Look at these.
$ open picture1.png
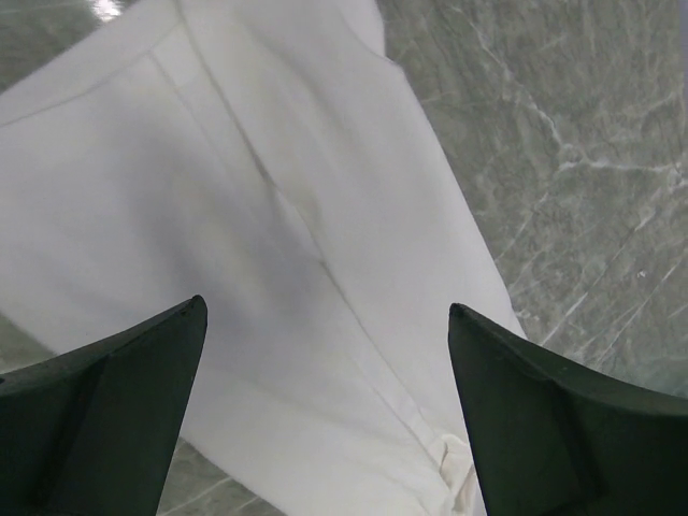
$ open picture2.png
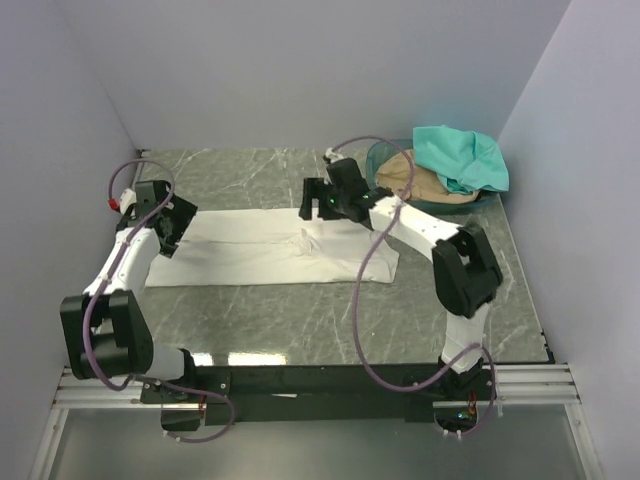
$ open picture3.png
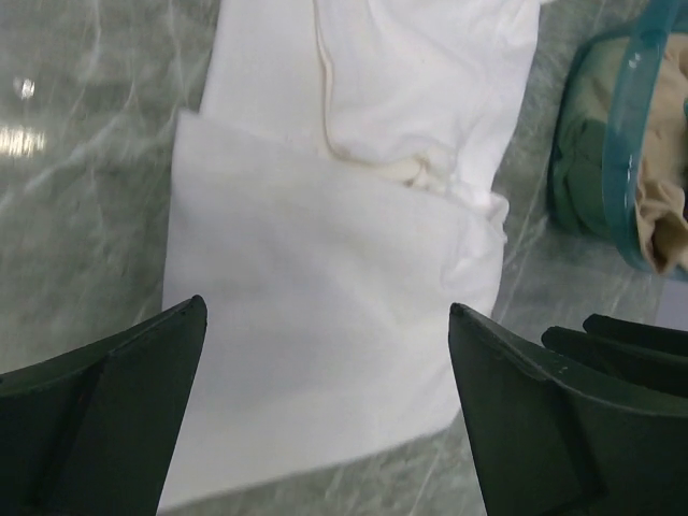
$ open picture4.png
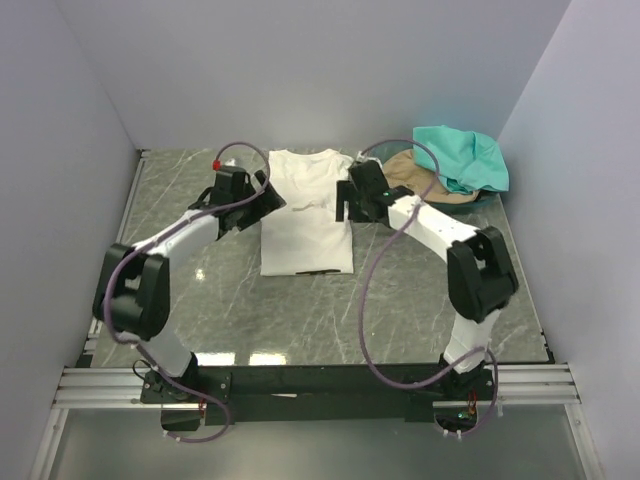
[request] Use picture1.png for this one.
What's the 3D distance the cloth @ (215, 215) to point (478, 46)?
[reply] The real-world distance between the cloth @ (215, 215) and point (478, 46) is approximately 0.197 metres.
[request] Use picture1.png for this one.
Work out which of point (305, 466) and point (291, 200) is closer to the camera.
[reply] Checking point (305, 466) against point (291, 200), the one with less depth is point (291, 200).
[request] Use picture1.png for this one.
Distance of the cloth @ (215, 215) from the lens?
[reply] The cloth @ (215, 215) appears at a camera distance of 0.228 metres.
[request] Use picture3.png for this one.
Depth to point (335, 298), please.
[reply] Relative to the camera, point (335, 298) sits at a depth of 0.284 metres.
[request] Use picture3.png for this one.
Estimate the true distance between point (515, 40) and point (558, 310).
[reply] The Euclidean distance from point (515, 40) to point (558, 310) measures 0.281 metres.
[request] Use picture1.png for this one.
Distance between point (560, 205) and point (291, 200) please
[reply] From point (560, 205) to point (291, 200) it is 0.237 metres.
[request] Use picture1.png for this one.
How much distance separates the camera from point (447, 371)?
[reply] The depth of point (447, 371) is 0.349 metres.
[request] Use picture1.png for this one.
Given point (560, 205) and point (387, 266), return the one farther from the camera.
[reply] Out of point (560, 205) and point (387, 266), the one further from the camera is point (560, 205).
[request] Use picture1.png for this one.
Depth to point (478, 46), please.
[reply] The picture puts point (478, 46) at a depth of 0.268 metres.
